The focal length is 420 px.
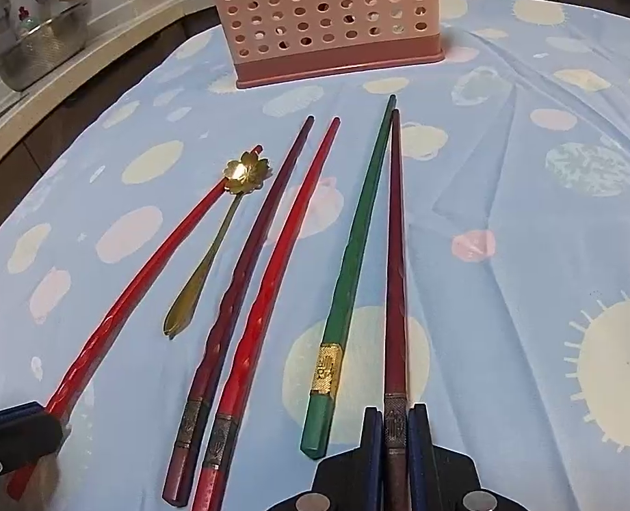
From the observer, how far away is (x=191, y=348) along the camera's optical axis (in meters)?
0.166

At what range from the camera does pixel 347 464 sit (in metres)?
0.084

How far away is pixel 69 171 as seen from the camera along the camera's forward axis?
358 mm

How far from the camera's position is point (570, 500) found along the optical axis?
9.0 cm

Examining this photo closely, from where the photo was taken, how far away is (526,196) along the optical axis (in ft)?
0.593

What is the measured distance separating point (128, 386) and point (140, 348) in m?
0.018

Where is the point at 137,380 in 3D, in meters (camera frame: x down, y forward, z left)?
(0.049, 0.162, 0.076)

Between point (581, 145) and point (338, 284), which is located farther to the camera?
point (581, 145)

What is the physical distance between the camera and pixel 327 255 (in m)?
0.183

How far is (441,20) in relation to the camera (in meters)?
0.405

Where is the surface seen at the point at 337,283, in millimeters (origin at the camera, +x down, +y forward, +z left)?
(11, 169, -9)

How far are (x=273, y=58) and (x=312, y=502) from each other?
0.350 m

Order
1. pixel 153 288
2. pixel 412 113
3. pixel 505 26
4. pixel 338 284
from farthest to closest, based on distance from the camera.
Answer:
pixel 505 26 → pixel 412 113 → pixel 153 288 → pixel 338 284

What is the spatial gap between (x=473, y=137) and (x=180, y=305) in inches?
7.00

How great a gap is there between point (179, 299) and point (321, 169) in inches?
4.03

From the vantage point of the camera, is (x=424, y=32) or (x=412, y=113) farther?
(x=424, y=32)

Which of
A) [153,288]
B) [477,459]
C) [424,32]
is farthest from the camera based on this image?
[424,32]

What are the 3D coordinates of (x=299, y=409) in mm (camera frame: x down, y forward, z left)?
(51, 136, 6)

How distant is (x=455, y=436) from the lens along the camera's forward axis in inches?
4.54

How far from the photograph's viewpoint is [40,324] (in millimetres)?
211

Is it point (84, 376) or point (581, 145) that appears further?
point (581, 145)

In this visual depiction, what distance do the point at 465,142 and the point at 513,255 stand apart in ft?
0.298

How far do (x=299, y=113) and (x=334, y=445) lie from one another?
231mm
